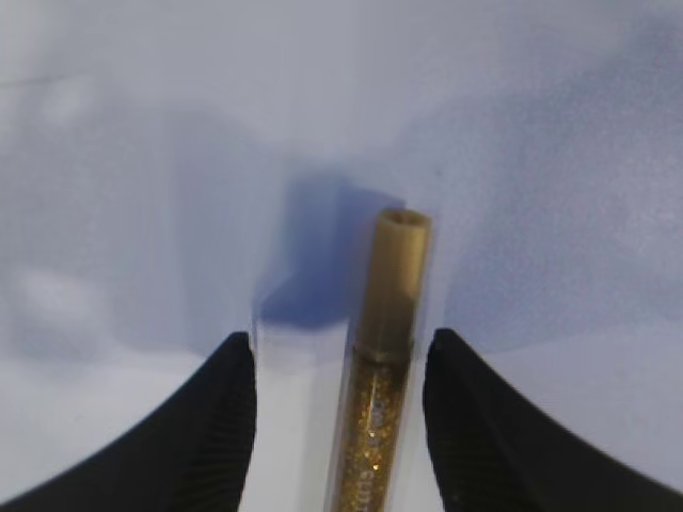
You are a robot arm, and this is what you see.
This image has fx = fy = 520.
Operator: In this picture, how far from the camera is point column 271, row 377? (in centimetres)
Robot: 13.3 cm
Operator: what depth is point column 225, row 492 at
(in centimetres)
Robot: 9.3 cm
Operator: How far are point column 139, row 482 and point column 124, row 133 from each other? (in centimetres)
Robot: 7.0 cm
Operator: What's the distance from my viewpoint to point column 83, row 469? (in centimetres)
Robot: 6.9 cm
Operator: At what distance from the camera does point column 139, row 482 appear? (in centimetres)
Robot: 6.6 cm
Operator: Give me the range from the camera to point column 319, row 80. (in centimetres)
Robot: 10.7 cm
